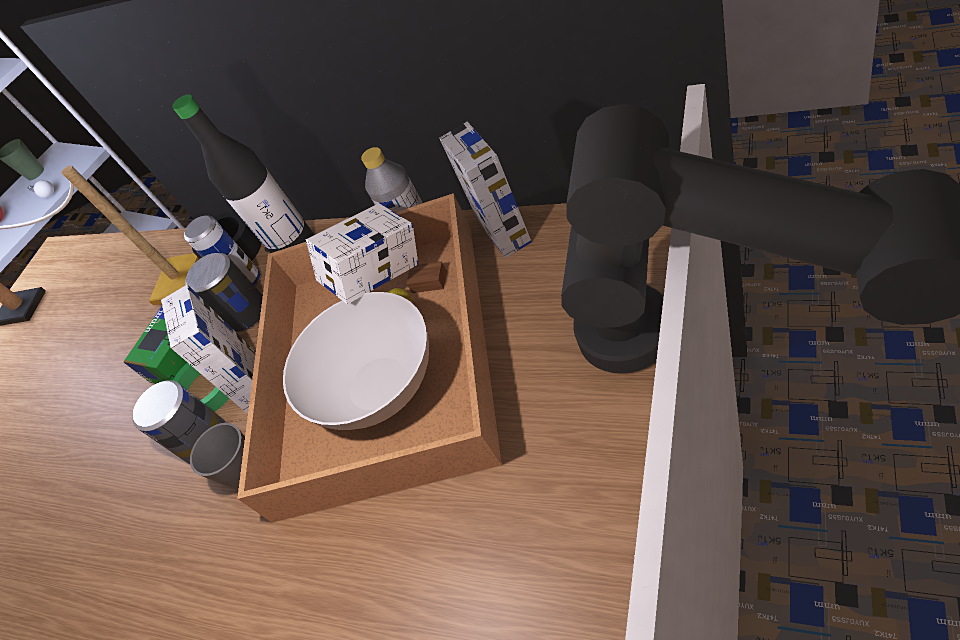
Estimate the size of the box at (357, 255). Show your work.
Physical size ≈ 14.4 cm
Edges: (316, 276), (412, 228)
Apparent size = √((412 - 316)² + (276 - 228)²) = 107 px
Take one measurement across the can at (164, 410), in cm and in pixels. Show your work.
Physical size ≈ 8.9 cm
Edges: (143, 394), (197, 437)
Apparent size = √((197 - 143)² + (437 - 394)²) = 69 px
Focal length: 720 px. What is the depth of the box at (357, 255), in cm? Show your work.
Distance = focal length · physical size / apparent size = 720 · 14.4 / 107 = 96.9 cm
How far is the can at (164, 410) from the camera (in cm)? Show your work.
Distance = focal length · physical size / apparent size = 720 · 8.9 / 69 = 92.9 cm
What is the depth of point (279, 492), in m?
0.832
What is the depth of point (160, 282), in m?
1.239
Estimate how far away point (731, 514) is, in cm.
128.4
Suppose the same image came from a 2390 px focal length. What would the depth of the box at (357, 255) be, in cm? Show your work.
Distance = focal length · physical size / apparent size = 2390 · 14.4 / 107 = 321.6 cm
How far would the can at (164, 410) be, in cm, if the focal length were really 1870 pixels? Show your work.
Distance = focal length · physical size / apparent size = 1870 · 8.9 / 69 = 241.2 cm
